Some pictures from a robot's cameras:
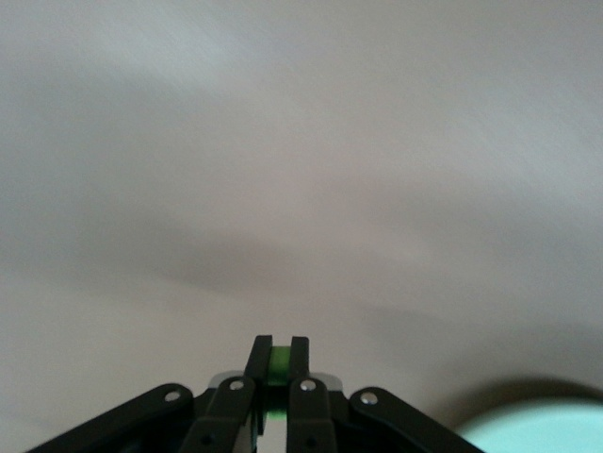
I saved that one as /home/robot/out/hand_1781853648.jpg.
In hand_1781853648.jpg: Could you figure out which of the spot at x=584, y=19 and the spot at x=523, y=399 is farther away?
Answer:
The spot at x=523, y=399.
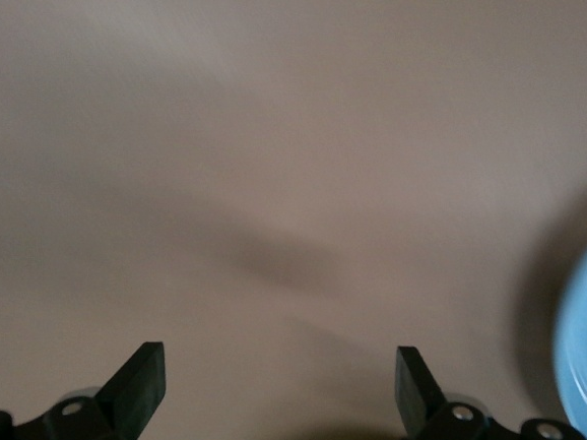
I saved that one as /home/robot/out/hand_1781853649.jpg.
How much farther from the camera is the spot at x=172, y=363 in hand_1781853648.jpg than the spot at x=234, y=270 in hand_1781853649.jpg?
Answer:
0.039 meters.
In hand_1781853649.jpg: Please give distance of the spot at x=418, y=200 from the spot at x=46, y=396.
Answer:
0.275 meters.
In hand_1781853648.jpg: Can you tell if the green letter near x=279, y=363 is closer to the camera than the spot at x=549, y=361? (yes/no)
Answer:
Yes.
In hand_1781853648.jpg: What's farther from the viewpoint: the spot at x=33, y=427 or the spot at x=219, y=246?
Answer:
The spot at x=33, y=427.
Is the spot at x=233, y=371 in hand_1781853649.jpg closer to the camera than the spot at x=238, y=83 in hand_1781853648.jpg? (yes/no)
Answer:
No.
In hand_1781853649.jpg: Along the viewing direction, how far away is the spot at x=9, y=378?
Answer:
0.270 meters.
